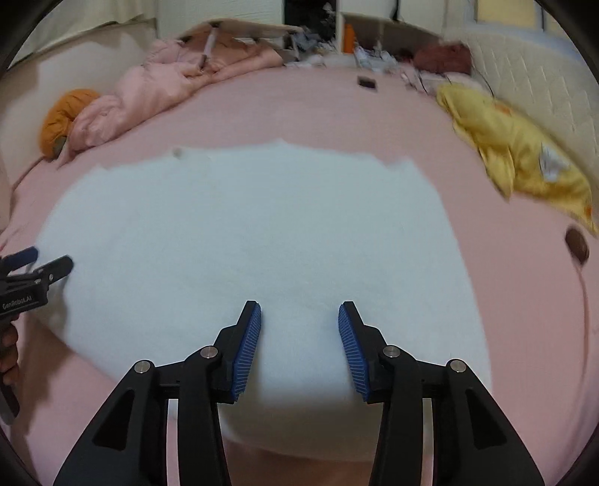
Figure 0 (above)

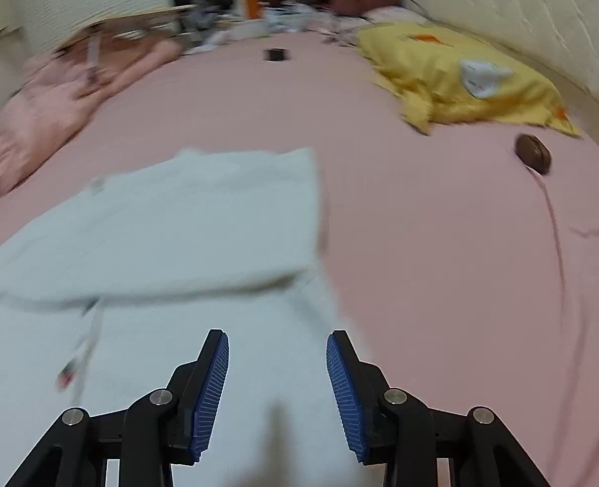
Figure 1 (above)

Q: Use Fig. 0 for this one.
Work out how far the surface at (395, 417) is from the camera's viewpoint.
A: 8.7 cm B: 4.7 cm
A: B
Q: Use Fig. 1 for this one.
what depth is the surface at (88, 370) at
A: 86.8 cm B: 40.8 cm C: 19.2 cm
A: C
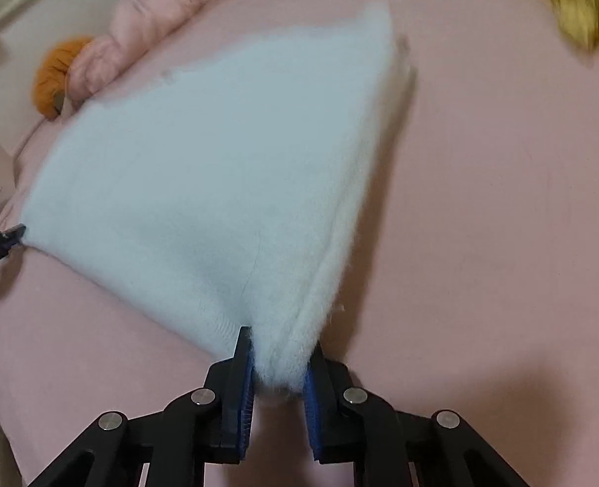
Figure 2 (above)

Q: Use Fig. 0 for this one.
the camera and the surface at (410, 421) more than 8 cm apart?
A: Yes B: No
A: B
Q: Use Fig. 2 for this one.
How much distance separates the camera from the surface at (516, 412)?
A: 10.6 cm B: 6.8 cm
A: B
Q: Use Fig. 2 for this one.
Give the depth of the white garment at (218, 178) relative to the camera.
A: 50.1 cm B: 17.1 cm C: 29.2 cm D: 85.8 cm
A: B
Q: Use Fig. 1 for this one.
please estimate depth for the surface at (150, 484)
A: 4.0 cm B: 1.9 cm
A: A
